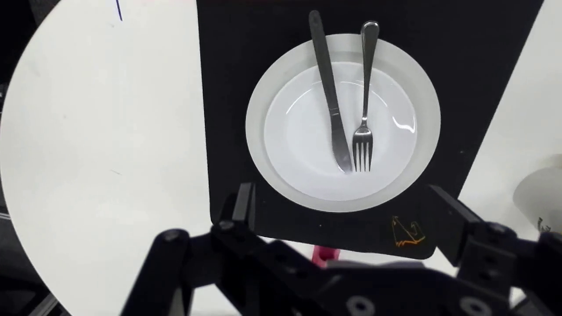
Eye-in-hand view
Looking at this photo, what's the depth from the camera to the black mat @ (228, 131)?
Approx. 43.0 cm

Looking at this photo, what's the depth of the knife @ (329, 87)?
Approx. 36.1 cm

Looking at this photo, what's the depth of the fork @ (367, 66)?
Approx. 34.0 cm

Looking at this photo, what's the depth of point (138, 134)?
Approx. 45.6 cm

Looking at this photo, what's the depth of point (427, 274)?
Approx. 8.5 cm

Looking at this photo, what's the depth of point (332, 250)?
Approx. 49.7 cm

